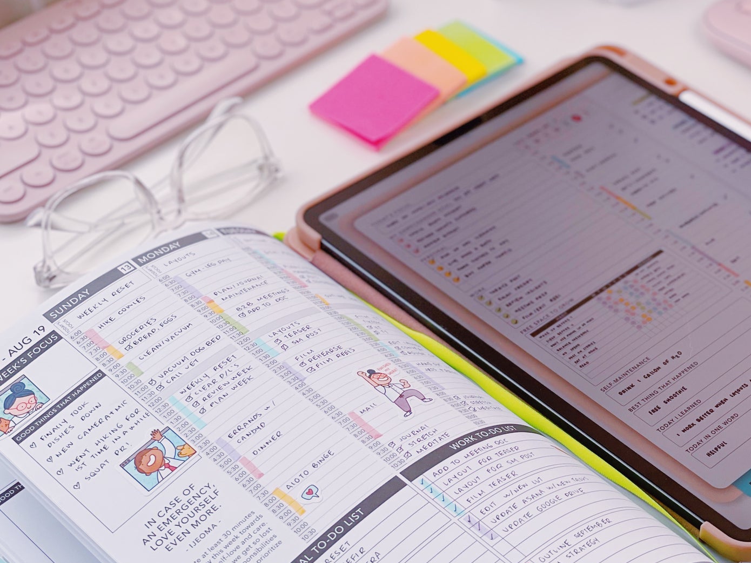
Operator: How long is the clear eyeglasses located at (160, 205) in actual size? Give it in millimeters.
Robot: 141 mm.
